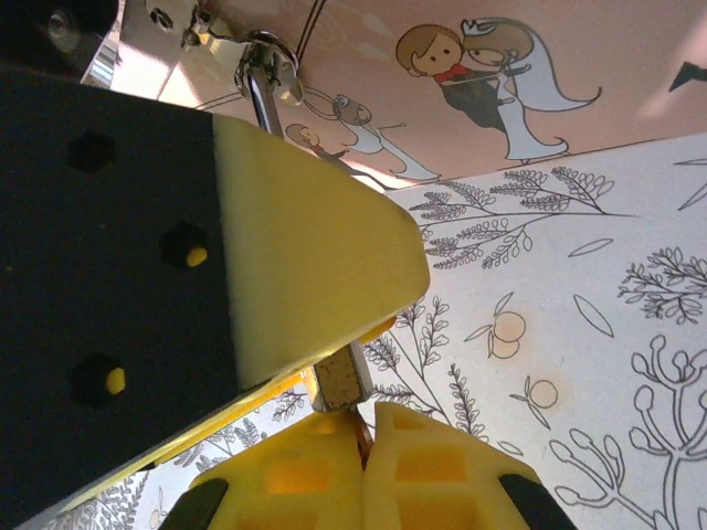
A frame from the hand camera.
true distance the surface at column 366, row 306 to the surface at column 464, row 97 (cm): 8.1
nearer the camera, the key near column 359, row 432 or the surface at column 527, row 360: key near column 359, row 432
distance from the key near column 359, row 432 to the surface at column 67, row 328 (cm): 5.0
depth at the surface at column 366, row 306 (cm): 6.1
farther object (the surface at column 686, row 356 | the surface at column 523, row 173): surface at column 523, row 173
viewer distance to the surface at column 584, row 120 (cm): 11.4
